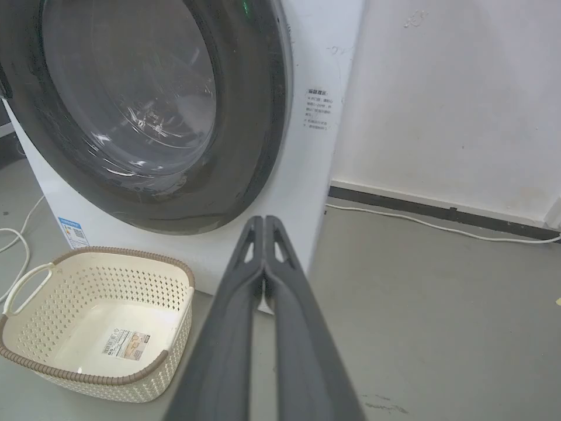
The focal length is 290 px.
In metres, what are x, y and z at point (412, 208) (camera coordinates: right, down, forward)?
(0.430, -0.007, 0.971)

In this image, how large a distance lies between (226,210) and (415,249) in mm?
655

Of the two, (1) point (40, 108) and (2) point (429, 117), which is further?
(2) point (429, 117)

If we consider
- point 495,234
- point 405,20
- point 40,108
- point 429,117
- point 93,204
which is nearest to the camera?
point 40,108

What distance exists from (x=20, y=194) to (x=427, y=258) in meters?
1.36

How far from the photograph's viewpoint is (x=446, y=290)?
0.75 meters

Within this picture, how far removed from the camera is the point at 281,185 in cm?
41.8

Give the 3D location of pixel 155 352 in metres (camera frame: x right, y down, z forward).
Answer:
(-0.250, 0.283, 0.548)

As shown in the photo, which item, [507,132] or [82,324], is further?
[507,132]

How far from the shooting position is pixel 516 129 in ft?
2.54

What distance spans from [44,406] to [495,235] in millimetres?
1209

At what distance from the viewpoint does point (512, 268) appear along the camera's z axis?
82.6 cm

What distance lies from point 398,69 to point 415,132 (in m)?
0.18

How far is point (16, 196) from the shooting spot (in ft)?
3.01

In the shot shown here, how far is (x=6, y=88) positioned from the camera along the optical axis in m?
0.41

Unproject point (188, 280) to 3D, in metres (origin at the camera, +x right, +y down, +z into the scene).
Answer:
(-0.172, 0.132, 0.521)

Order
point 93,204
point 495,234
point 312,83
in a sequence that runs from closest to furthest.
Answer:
point 312,83
point 93,204
point 495,234

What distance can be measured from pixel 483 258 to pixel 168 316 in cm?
86.6

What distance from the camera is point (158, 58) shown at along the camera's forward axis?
1.298ft

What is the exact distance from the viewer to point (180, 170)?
445 mm

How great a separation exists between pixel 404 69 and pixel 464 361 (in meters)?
0.70

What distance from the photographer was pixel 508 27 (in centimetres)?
65.8

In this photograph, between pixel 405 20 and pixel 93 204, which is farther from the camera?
pixel 405 20
